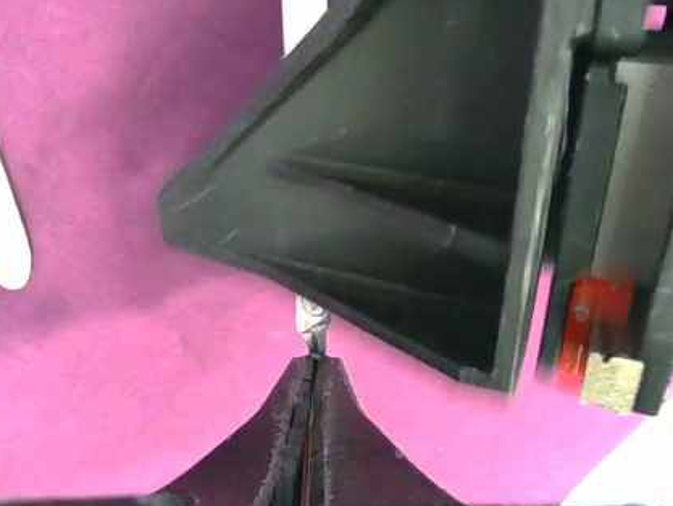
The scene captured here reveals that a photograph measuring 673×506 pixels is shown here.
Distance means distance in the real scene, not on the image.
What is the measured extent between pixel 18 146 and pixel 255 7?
60mm

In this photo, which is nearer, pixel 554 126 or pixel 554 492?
pixel 554 126

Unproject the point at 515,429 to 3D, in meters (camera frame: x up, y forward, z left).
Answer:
(-0.076, 0.269, -0.078)

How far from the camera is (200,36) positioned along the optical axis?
140 mm

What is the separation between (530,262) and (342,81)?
3.9 cm

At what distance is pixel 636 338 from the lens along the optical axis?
7.8 centimetres

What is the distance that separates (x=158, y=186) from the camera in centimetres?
15.3

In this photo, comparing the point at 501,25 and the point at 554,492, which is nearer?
the point at 501,25

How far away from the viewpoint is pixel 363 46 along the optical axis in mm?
90

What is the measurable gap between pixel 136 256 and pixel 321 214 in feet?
0.233

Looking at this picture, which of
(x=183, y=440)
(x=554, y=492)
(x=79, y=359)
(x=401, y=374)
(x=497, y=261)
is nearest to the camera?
(x=497, y=261)

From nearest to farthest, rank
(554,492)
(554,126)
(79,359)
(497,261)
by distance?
(554,126)
(497,261)
(79,359)
(554,492)

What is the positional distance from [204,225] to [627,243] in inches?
2.97

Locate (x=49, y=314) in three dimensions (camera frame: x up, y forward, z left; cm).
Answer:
(-1.5, 15.8, 7.2)

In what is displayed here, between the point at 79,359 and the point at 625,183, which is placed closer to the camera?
the point at 625,183

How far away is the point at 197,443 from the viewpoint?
20.0 cm

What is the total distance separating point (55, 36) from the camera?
129 mm

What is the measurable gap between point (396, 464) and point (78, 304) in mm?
107

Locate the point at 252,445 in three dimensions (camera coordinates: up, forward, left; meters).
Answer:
(-0.028, 0.092, 0.012)

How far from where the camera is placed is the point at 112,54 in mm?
135

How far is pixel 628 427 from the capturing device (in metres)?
0.312

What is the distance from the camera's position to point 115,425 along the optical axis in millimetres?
184

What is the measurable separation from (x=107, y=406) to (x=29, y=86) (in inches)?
3.59
